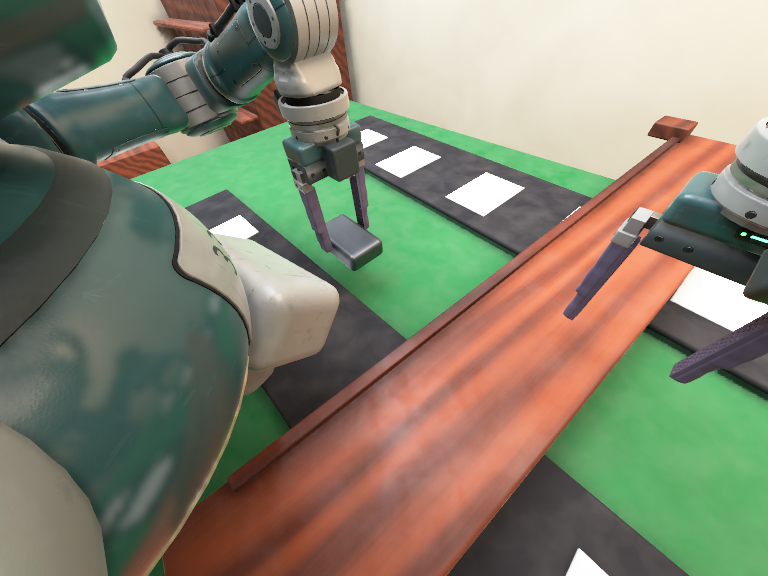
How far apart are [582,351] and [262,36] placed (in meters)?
0.42

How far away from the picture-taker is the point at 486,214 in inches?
21.02

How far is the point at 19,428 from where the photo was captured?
72mm

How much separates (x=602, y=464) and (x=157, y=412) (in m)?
0.39

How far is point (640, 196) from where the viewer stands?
45.1 cm

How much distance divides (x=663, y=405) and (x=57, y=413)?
1.608 feet

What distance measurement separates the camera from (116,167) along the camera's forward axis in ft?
3.98

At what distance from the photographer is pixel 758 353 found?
0.18 metres

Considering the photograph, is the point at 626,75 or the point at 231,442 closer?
the point at 231,442

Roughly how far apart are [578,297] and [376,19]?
147.3 centimetres

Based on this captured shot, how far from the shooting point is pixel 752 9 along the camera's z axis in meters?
0.54

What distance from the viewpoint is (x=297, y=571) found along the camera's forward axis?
0.658ft

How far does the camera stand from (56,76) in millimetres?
88

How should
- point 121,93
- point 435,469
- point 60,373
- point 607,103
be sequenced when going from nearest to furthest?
point 60,373, point 435,469, point 121,93, point 607,103

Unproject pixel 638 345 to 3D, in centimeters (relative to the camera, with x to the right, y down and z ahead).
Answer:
(34.0, 7.7, 36.1)

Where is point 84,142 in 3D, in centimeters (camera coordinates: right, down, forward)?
(-28.3, -13.7, 25.5)

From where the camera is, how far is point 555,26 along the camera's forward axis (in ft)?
2.50

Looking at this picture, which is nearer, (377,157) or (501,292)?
(501,292)

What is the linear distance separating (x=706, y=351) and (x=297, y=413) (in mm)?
384

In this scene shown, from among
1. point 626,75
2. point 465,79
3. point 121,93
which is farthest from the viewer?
point 465,79

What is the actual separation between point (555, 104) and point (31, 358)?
1.18m

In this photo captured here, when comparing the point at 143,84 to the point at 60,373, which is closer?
the point at 60,373

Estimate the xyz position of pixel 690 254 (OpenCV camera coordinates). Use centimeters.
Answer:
(19.3, -2.1, 17.0)
